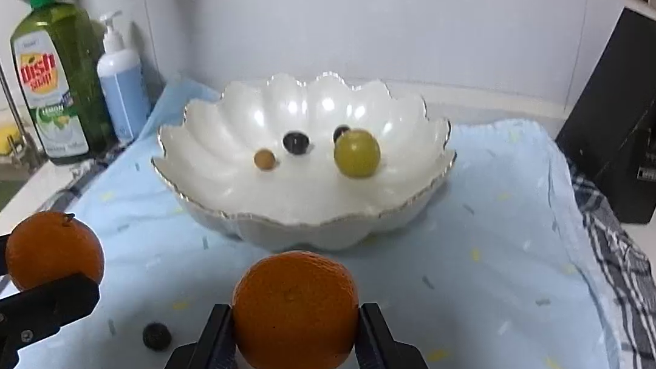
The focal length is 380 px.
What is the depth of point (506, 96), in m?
0.443
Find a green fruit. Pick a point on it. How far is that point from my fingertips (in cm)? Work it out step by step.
Where the fingertips would meet: at (297, 315), depth ≈ 12.9 cm
Green fruit: at (355, 152), depth ≈ 36.5 cm
Ahead = object depth − fingertip depth = 36.5 − 12.9 = 23.6 cm
Right of the fingertips ≈ 5.9 cm
Down from the fingertips ≈ -9.6 cm
Straight-line distance = √(ahead² + right² + down²) = √(23.6² + 5.9² + (-9.6)²) = 26.2 cm
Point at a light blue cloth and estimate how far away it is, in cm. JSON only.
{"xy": [494, 280], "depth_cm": 27.5}
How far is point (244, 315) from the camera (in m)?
0.114
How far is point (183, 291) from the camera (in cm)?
28.9
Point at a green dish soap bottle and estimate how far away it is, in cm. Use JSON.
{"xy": [54, 45], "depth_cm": 35.6}
